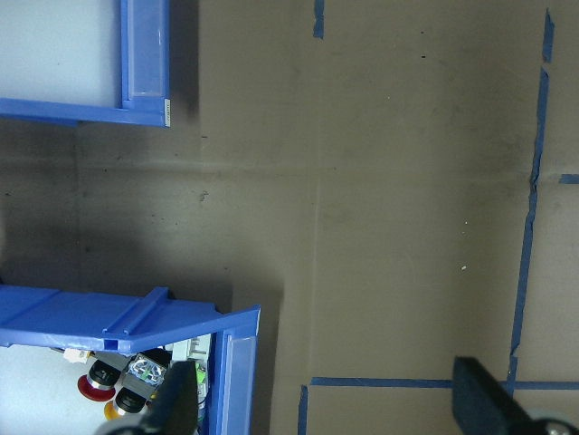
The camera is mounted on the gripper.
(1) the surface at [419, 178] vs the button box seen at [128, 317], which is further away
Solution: the surface at [419, 178]
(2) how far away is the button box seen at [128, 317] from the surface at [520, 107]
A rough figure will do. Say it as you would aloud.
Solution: forty-four centimetres
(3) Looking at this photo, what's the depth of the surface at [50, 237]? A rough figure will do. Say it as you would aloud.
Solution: forty-five centimetres
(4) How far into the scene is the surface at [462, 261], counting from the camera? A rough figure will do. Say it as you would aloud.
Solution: forty-six centimetres
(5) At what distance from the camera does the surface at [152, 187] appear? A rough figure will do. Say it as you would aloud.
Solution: forty-four centimetres
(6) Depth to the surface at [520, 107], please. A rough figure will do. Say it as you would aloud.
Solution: forty-four centimetres
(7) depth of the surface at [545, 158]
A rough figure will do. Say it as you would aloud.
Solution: forty-four centimetres
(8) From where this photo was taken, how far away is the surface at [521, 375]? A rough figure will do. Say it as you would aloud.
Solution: forty-eight centimetres
